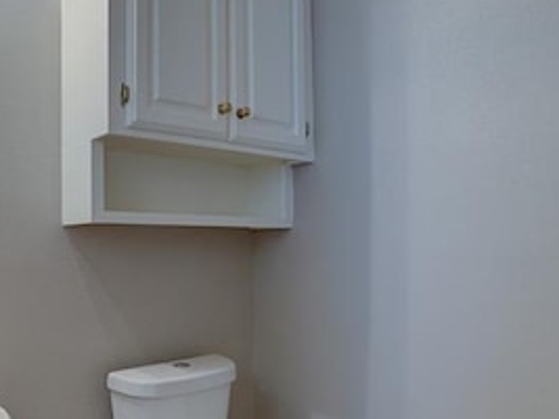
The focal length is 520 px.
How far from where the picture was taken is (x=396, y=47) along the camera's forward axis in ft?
5.81

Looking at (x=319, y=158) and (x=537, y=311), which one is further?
(x=319, y=158)

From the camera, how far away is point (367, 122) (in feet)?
5.98

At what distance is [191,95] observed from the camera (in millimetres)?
1590

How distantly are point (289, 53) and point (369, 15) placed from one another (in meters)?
0.27

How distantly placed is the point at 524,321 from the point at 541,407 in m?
0.22

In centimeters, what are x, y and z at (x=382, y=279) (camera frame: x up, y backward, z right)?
(-23, -174, 31)

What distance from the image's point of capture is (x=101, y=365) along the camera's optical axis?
1620mm

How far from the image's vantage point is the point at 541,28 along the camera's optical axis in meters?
1.52

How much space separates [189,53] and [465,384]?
4.10ft

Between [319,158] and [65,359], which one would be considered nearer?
[65,359]

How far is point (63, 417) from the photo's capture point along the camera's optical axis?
152cm

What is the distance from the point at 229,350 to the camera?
2.01m

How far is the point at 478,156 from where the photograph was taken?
1.59m

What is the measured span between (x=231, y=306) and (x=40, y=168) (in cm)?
90

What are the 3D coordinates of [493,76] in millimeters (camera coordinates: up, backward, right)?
(345, -1584, 553)

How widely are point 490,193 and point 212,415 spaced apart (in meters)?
1.07

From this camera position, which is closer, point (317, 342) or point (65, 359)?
point (65, 359)

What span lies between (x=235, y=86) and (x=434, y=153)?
63 cm

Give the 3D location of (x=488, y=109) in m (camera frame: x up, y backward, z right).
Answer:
(0.26, -1.58, 0.55)

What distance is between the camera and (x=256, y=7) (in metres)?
1.79
